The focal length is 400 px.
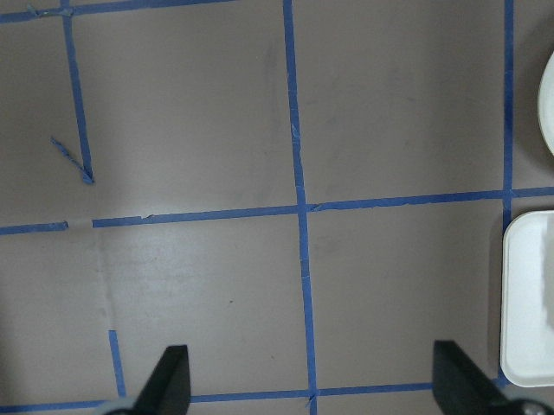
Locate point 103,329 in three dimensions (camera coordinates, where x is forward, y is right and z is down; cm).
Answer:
(50.4, -22.0, 15.4)

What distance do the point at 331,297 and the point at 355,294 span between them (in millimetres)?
30

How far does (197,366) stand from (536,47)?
54.3cm

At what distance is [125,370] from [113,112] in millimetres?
322

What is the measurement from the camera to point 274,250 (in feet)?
1.583

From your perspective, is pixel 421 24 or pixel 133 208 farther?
pixel 133 208

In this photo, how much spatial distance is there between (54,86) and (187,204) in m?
0.200

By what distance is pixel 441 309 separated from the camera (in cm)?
49.1

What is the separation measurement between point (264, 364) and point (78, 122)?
36.7cm

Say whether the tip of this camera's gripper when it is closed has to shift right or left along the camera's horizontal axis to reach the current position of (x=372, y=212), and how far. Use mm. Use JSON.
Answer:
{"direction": "right", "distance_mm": 98}

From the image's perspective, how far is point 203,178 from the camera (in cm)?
46.9

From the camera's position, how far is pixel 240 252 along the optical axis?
484mm

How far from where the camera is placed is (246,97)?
452mm

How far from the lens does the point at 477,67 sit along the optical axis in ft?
1.448

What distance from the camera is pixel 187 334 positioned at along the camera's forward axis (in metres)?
0.503

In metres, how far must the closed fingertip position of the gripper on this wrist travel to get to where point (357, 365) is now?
0.384

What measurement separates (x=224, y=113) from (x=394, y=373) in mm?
381

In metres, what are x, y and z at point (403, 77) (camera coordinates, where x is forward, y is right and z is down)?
(0.445, 0.138, -0.144)

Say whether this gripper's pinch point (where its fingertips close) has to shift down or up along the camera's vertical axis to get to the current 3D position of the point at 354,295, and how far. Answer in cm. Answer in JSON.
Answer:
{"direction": "down", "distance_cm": 4.9}

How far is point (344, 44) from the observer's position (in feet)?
1.444

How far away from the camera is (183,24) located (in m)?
0.440

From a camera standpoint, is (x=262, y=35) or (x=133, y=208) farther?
(x=133, y=208)

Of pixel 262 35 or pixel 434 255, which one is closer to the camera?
pixel 262 35

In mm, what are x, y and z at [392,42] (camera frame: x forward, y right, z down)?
(439, 124, -180)

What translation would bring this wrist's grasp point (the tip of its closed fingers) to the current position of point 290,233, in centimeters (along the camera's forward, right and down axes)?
(31.8, 0.2, -2.7)
